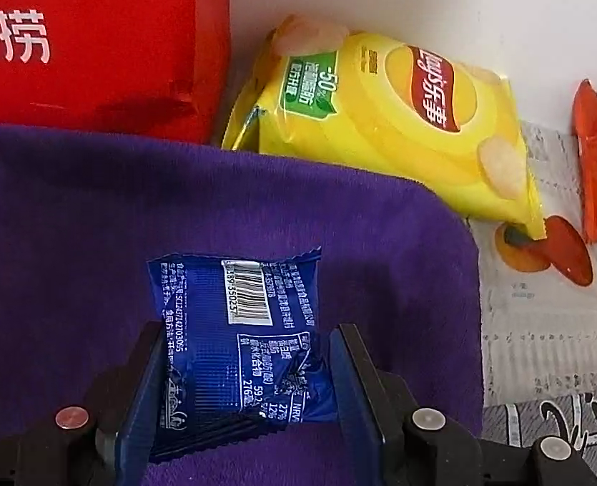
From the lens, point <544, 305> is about 8.7 inches away.
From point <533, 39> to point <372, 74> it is 5.6 inches.
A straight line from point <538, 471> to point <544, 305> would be 7.3 inches long.
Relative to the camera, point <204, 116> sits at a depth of 7.8 inches.
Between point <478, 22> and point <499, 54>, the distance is 1.3 inches.
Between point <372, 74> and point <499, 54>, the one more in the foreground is point <372, 74>.
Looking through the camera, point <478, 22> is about 9.9 inches away.
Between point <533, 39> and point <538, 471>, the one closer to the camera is point <538, 471>.
